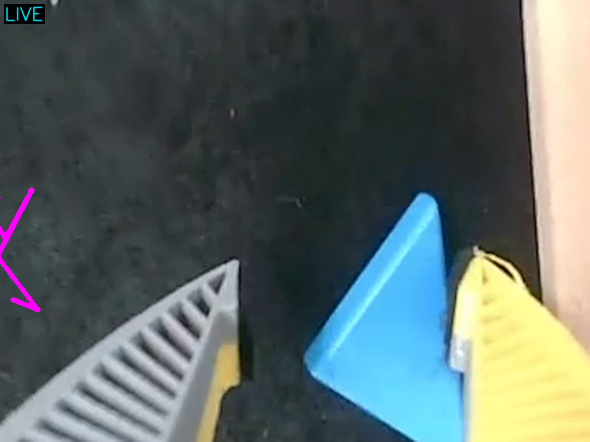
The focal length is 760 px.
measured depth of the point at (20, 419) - 3.6 inches
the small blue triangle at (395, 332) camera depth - 5.1 inches
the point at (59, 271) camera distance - 5.3 inches
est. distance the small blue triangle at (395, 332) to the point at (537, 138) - 1.5 inches
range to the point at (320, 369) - 5.2 inches
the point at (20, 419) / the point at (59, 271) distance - 1.8 inches
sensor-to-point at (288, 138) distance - 5.0 inches
